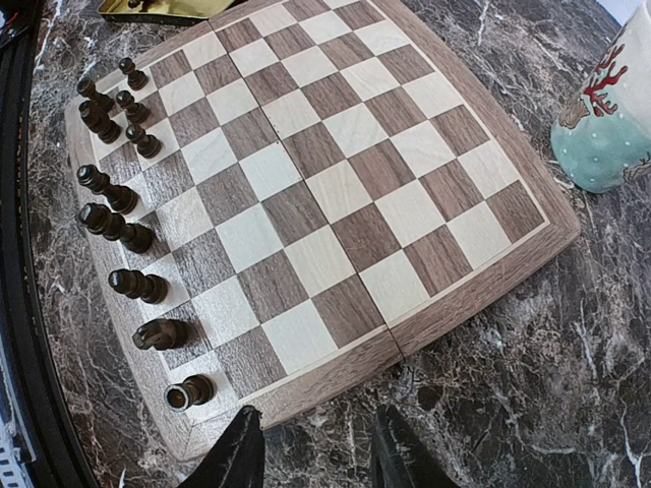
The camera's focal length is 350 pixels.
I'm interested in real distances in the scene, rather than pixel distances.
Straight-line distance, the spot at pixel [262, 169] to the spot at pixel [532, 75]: 25 centimeters.
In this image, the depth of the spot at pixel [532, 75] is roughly 24 centimeters.
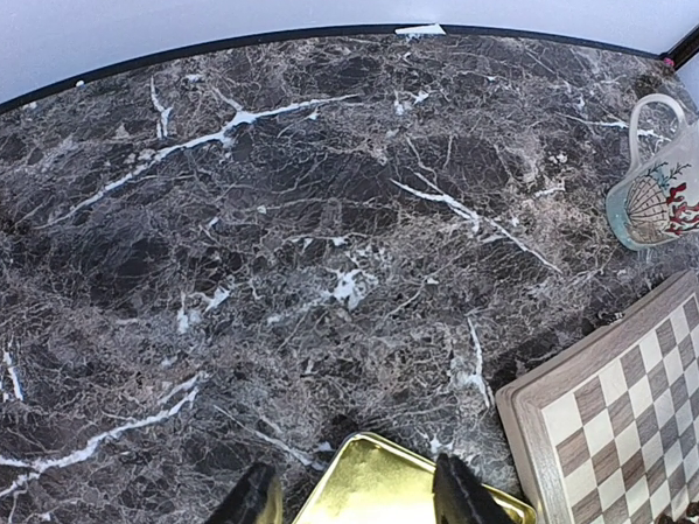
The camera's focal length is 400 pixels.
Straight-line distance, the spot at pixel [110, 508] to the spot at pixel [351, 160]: 32 centimeters.
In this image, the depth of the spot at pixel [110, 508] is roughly 21 centimeters.
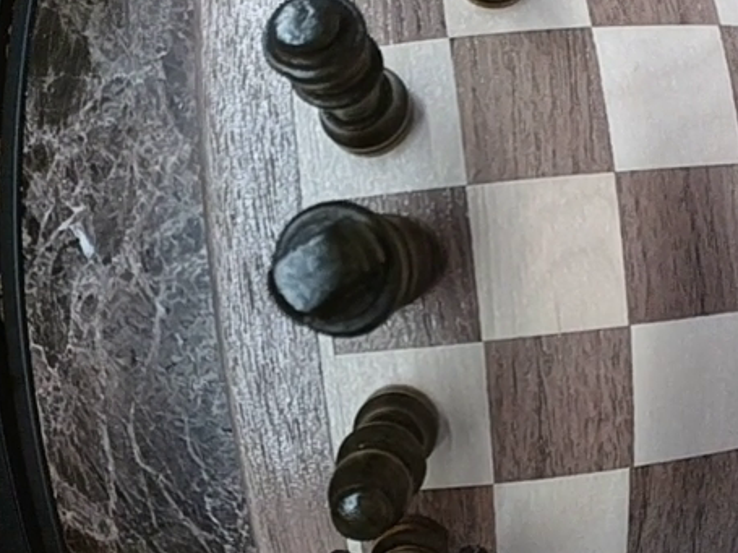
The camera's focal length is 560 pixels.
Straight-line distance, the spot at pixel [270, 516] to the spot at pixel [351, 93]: 9 centimeters.
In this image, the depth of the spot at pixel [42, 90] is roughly 15 centimeters.
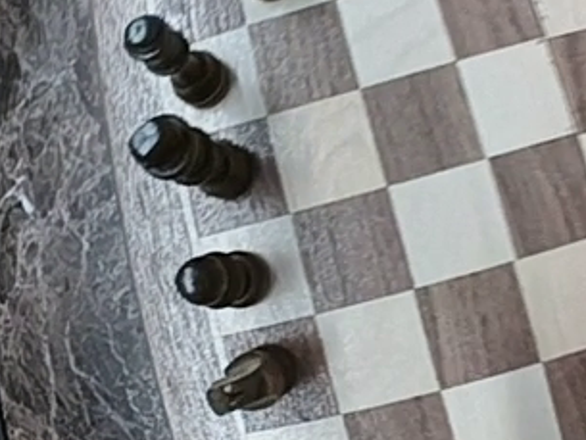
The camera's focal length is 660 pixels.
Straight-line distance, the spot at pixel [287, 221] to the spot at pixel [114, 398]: 10 centimeters.
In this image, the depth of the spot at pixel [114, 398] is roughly 23 centimeters.
